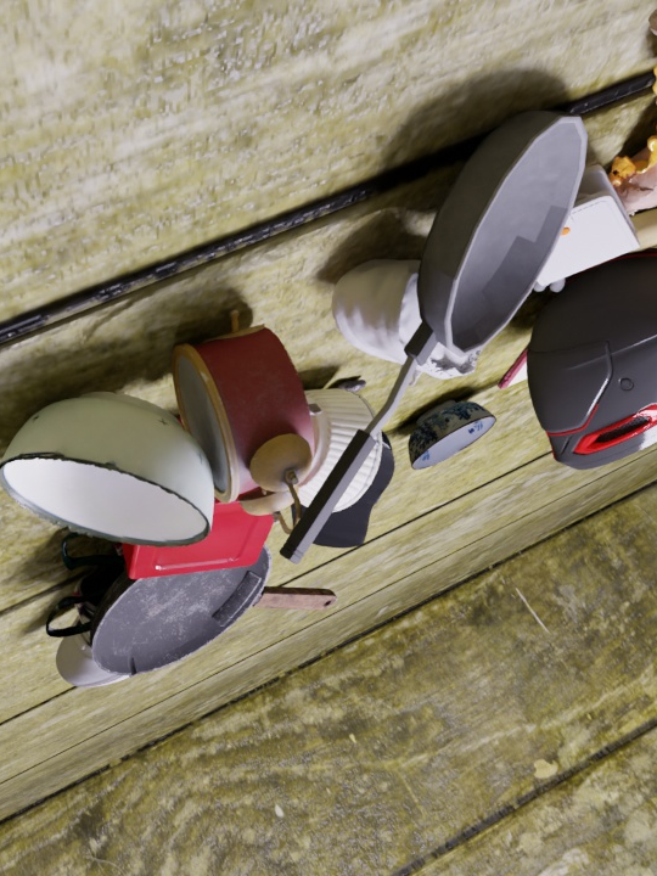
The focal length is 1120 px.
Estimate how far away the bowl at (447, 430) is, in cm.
131.3
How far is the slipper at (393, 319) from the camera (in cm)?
90.4
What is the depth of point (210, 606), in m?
1.155
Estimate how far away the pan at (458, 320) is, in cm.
76.3
